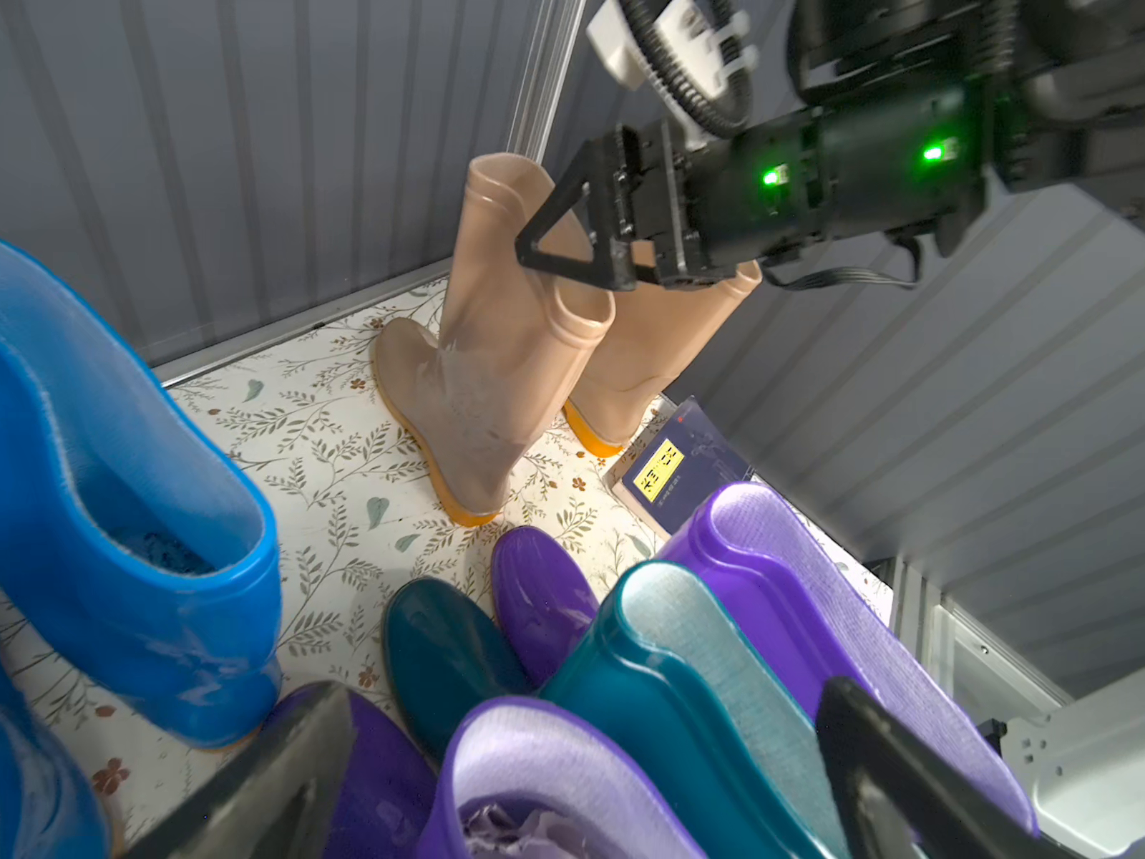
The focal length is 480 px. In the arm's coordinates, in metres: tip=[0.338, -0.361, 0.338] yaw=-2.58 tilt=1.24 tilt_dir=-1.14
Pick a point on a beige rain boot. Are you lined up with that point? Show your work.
Beige rain boot: at (473, 386)
Where the gripper would land if lowered vertically: (516, 755)
Gap right in the image ≈ -0.028 m
Gap up in the image ≈ 0.245 m
Image right, in the arm's axes = (cos(yaw), sin(yaw)) = (cos(-2.58), sin(-2.58)) = (-0.846, -0.533)
Image up, in the arm's axes = (-sin(yaw), cos(yaw)) = (0.533, -0.846)
Move = gap right × image right + gap up × image up = -0.028 × (-0.846, -0.533) + 0.245 × (0.533, -0.846) = (0.154, -0.192) m
Target = tip + move = (0.338, -0.361) + (0.154, -0.192) = (0.492, -0.553) m
Distance to move = √(0.154² + (-0.192)²) = 0.246 m
Lined up (within 0.02 m)? 0.246 ≥ 0.02, so no
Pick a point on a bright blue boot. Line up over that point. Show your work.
Bright blue boot: at (29, 785)
Where the gripper would land if lowered vertically: (516, 755)
Gap right in the image ≈ -0.162 m
Gap up in the image ≈ 0.005 m (measured in the arm's xy plane; from this camera angle, the point appears below the landing spot)
Image right, in the arm's axes = (cos(yaw), sin(yaw)) = (cos(-2.58), sin(-2.58)) = (-0.846, -0.533)
Image up, in the arm's axes = (-sin(yaw), cos(yaw)) = (0.533, -0.846)
Move = gap right × image right + gap up × image up = -0.162 × (-0.846, -0.533) + 0.005 × (0.533, -0.846) = (0.140, 0.082) m
Target = tip + move = (0.338, -0.361) + (0.140, 0.082) = (0.478, -0.279) m
Distance to move = √(0.140² + 0.082²) = 0.162 m
Lined up before the move (within 0.02 m)? 0.162 ≥ 0.02, so no
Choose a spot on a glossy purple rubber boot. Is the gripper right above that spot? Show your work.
Glossy purple rubber boot: at (544, 598)
Where the gripper would land if lowered vertically: (516, 755)
Gap right in the image ≈ 0.066 m
Gap up in the image ≈ 0.146 m
Image right, in the arm's axes = (cos(yaw), sin(yaw)) = (cos(-2.58), sin(-2.58)) = (-0.846, -0.533)
Image up, in the arm's axes = (-sin(yaw), cos(yaw)) = (0.533, -0.846)
Move = gap right × image right + gap up × image up = 0.066 × (-0.846, -0.533) + 0.146 × (0.533, -0.846) = (0.022, -0.159) m
Target = tip + move = (0.338, -0.361) + (0.022, -0.159) = (0.360, -0.520) m
Distance to move = √(0.022² + (-0.159)²) = 0.161 m
Lined up (within 0.02 m)? 0.161 ≥ 0.02, so no
